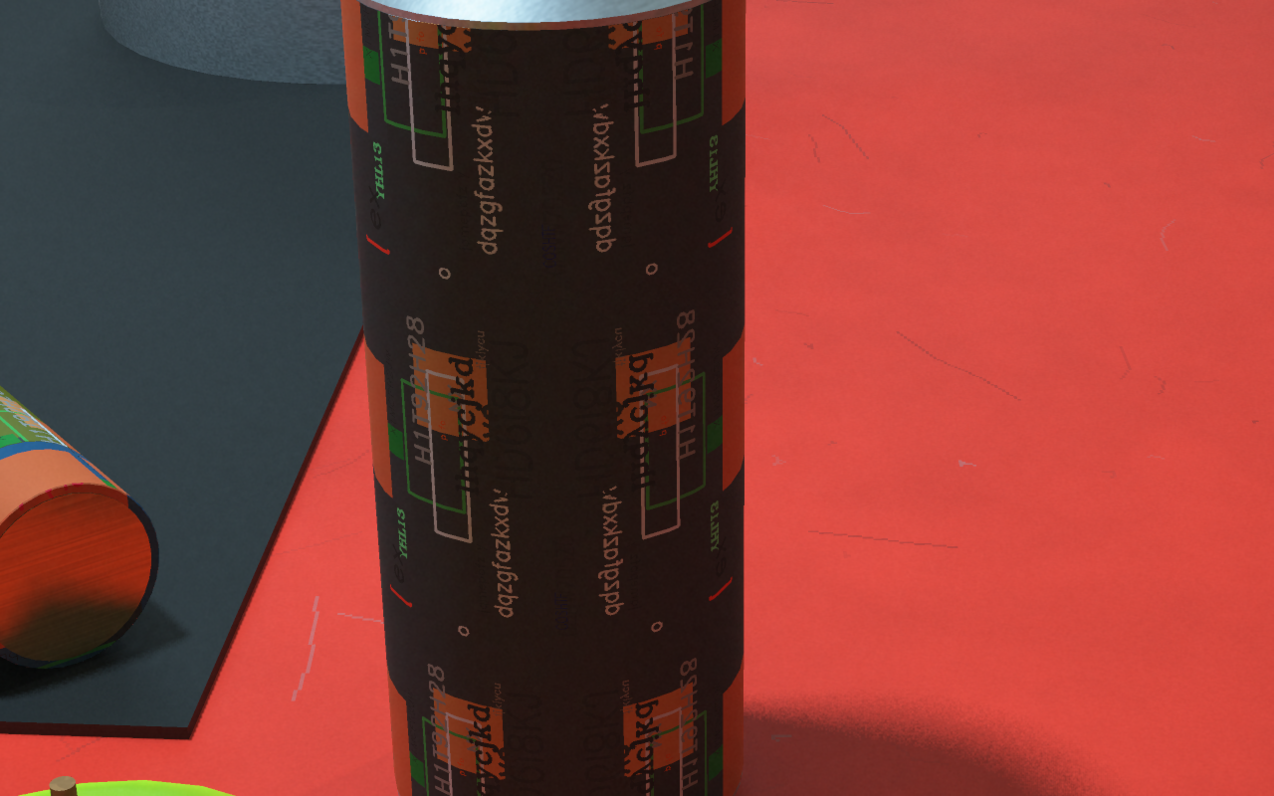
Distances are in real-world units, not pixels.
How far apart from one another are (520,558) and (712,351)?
0.038 meters

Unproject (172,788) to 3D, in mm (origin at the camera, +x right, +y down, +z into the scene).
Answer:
(-50, 42, 269)

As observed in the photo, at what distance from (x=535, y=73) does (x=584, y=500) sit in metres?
0.060

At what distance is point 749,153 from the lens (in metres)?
0.635

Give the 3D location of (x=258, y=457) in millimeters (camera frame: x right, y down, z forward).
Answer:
(-73, 11, 483)

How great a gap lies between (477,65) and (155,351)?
23.5 cm

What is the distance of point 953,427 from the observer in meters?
0.495

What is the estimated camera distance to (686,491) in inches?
13.44

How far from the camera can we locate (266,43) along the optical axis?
68.0 cm

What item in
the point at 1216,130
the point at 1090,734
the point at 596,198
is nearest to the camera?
the point at 596,198

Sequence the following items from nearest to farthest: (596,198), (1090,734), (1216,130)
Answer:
(596,198)
(1090,734)
(1216,130)

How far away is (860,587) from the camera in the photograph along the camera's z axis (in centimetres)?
43.9

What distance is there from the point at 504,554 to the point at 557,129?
61 mm

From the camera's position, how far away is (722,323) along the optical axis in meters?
0.338

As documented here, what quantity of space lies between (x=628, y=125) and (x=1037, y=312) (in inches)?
9.71

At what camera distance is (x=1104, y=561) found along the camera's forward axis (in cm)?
44.6

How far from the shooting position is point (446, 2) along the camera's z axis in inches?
12.14

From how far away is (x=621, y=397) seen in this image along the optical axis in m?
0.329

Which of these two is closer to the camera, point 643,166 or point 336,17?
point 643,166

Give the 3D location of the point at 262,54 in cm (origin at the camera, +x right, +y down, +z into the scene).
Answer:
(-10.2, -9.3, 68.2)

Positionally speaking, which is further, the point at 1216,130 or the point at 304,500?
the point at 1216,130

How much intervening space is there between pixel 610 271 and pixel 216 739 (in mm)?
123
